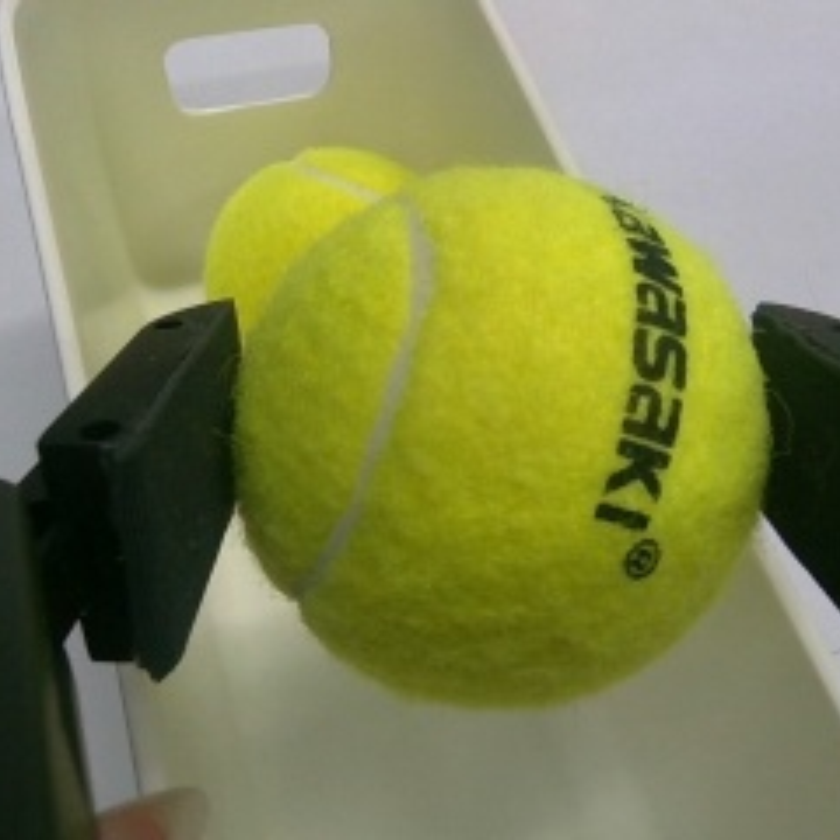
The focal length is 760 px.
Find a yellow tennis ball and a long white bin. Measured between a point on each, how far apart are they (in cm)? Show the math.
Yellow tennis ball: at (498, 428), depth ≈ 6.5 cm
Long white bin: at (85, 106), depth ≈ 17.6 cm
Offset across the image ≈ 11.5 cm
Depth offset = 17.6 − 6.5 = 11.1 cm
Straight-line distance = √(offset across the image² + depth offset²) = √(11.5² + 11.1²) = 16.0 cm
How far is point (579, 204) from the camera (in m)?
0.074
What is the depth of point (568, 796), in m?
0.183
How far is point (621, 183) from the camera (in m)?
0.271
